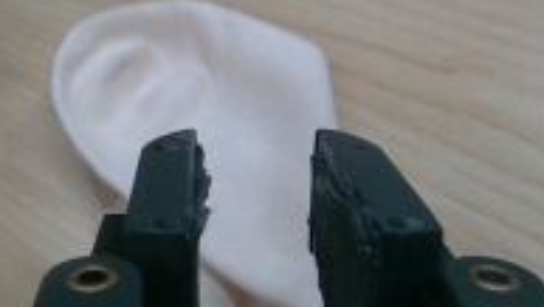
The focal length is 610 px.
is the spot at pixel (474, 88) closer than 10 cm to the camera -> nope
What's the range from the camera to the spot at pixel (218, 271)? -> Looks like 15 cm.
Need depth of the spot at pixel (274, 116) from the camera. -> The camera is 18 cm from the spot at pixel (274, 116).
